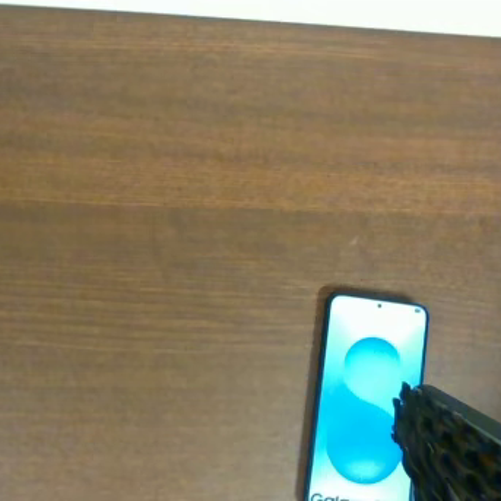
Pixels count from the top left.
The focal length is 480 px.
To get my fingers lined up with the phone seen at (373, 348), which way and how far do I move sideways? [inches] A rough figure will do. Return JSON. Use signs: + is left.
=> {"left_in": -5}
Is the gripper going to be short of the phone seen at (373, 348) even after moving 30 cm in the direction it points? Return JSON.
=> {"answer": false}
